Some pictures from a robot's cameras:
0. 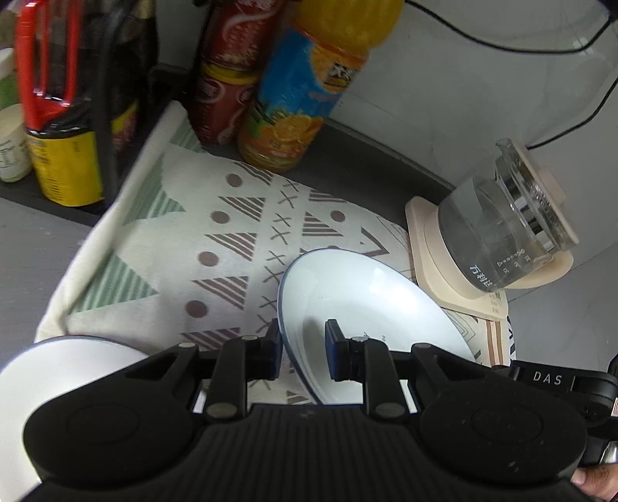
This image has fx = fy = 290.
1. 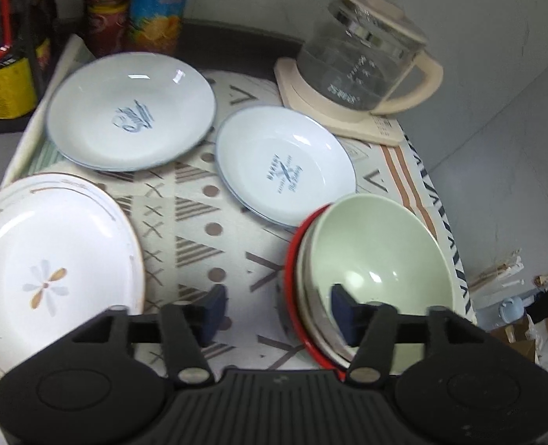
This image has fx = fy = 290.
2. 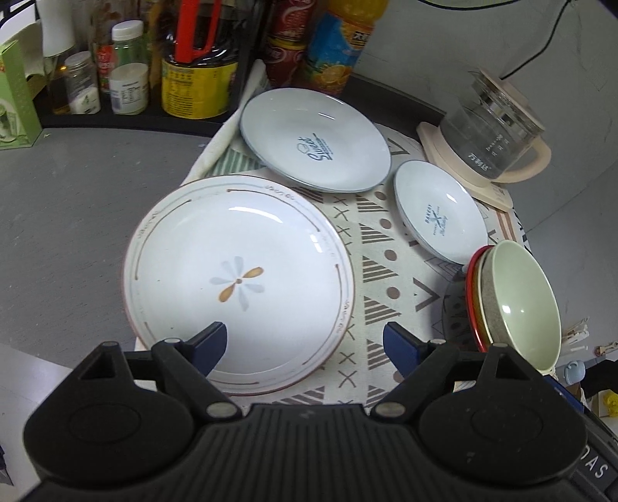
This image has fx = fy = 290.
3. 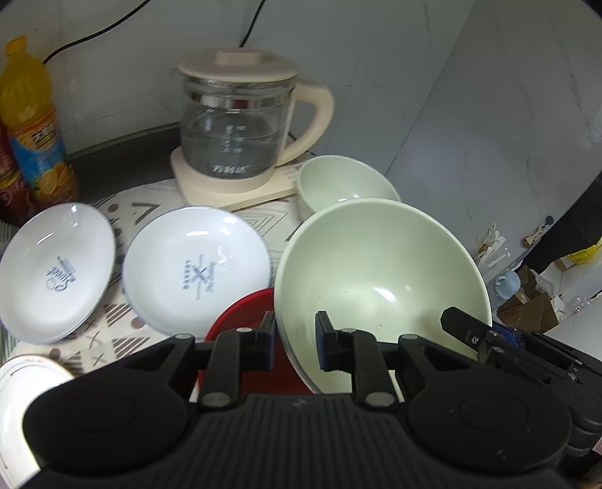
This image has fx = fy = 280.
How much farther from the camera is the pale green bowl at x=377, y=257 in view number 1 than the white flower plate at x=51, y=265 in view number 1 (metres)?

0.067

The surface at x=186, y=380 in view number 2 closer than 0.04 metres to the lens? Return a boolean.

False

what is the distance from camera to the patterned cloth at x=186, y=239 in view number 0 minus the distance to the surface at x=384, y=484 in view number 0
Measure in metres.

0.192

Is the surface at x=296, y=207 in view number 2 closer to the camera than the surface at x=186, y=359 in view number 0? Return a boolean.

False

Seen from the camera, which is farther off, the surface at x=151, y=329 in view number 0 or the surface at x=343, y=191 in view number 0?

surface at x=343, y=191 in view number 0

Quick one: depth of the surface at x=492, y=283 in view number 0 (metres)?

0.288

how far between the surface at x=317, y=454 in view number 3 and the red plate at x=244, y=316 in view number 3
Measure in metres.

0.200

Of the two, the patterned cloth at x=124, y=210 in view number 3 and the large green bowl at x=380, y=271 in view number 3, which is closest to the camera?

large green bowl

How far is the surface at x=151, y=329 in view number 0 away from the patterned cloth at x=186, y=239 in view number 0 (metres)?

0.082

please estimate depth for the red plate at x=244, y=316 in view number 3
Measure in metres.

0.236

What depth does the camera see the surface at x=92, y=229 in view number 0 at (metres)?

0.196

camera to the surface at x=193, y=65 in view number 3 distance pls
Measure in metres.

0.247

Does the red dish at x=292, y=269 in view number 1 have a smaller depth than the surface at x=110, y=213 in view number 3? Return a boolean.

True

